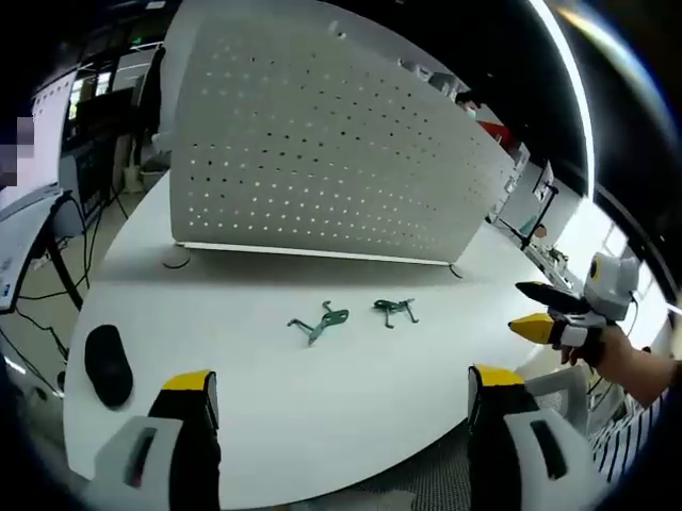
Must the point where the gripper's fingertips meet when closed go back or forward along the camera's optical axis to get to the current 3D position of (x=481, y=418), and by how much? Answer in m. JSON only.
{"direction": "back", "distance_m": 0.065}

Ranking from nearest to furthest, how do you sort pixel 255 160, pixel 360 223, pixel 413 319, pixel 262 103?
1. pixel 262 103
2. pixel 255 160
3. pixel 413 319
4. pixel 360 223

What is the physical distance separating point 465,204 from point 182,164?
576 mm

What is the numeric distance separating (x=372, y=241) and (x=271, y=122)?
299 millimetres

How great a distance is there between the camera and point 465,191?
443 mm

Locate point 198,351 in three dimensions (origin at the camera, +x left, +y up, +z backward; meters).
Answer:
(0.168, -0.101, -0.212)

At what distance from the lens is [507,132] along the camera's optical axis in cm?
284.0

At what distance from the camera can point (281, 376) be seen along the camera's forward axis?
0.233 m

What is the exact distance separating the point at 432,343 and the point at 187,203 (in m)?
0.463

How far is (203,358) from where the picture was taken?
209 mm

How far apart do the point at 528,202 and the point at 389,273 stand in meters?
5.032

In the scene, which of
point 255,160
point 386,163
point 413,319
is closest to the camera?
point 255,160

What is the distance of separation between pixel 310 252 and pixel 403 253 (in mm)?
225

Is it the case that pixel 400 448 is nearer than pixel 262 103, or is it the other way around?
pixel 400 448

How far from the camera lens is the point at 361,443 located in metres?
0.194

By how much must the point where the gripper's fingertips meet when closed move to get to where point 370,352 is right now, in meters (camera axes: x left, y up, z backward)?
(-0.043, -0.073, -0.177)

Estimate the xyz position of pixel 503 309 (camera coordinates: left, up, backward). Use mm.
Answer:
(-495, -132, -550)

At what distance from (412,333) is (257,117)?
0.408 metres

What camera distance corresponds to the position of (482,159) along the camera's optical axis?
39.1 cm

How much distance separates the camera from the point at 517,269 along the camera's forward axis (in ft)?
3.142

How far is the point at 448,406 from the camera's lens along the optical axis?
0.851 ft

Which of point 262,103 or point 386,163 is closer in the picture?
point 262,103

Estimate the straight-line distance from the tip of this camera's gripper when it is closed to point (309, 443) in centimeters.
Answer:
14.9

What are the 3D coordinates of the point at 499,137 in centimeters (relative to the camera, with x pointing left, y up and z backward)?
(-260.1, 211.8, -258.0)

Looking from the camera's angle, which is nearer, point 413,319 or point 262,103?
point 262,103

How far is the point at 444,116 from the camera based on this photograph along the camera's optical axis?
0.999 feet

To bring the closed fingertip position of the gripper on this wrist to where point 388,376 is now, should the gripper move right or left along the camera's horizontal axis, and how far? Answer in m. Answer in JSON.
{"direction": "right", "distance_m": 0.067}
